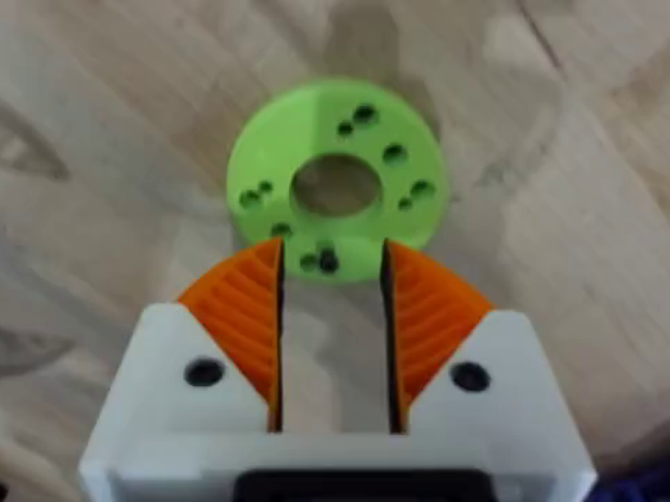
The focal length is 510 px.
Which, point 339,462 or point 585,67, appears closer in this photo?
point 339,462

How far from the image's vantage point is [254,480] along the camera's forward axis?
9.6 centimetres

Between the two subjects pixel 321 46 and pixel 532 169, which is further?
pixel 532 169

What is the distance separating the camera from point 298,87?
20.6 centimetres

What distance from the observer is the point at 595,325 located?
10.73 inches

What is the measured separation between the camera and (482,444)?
0.343 ft

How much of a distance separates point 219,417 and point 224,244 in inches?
5.62

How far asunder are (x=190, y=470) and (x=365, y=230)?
13.8 centimetres

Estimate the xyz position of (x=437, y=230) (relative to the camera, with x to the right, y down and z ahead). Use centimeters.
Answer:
(4.8, -1.0, 24.2)

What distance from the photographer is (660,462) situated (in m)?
0.323

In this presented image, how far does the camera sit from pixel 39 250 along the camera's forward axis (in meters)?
0.244

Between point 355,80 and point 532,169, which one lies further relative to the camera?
point 532,169

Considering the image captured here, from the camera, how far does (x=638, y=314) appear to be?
0.269 metres

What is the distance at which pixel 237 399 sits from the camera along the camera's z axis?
0.113 metres

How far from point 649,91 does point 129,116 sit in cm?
21.4

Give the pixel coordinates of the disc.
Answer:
(282, 155)

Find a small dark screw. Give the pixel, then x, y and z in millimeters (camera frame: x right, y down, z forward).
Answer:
[325, 261], at (-4, 4, 221)

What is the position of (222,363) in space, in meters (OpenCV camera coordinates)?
(-0.027, 0.027, 0.123)

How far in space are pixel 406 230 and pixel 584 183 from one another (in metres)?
0.085
